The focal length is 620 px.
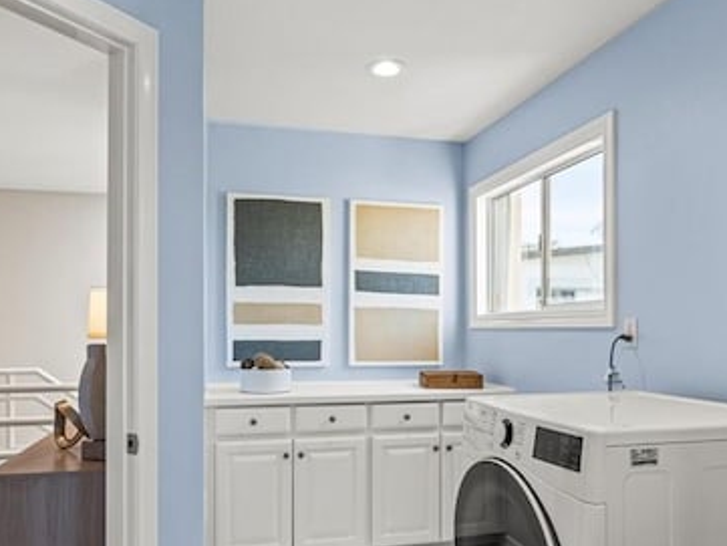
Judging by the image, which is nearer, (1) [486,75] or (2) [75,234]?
(1) [486,75]

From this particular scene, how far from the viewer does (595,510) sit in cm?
132

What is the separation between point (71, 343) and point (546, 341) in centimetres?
384

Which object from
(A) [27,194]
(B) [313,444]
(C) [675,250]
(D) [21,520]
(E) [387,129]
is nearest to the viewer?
(D) [21,520]

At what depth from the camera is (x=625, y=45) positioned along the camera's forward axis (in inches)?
98.8

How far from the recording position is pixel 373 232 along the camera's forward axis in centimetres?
369

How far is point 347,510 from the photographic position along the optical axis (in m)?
2.89

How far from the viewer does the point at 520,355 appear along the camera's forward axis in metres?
3.19

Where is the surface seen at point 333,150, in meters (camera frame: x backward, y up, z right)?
(-3.69, 0.71, -0.18)

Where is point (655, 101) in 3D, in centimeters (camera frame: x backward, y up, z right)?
(-235, 62, 106)

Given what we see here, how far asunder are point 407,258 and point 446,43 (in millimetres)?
1416

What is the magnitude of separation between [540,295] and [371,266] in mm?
990

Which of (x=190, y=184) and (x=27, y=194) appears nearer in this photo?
(x=190, y=184)

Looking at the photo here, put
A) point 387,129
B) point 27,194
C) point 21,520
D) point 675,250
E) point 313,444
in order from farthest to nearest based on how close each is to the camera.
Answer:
point 27,194 → point 387,129 → point 313,444 → point 675,250 → point 21,520

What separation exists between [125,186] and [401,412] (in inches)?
71.0

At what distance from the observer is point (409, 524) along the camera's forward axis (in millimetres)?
2963

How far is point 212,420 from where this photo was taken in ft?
9.05

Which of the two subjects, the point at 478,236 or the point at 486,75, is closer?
the point at 486,75

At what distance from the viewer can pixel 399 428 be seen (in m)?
3.00

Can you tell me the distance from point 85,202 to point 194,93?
11.9 ft

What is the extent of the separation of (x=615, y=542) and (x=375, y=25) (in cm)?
197

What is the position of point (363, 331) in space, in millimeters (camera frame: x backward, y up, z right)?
(-3626, -348, -4)

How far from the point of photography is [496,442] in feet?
5.50
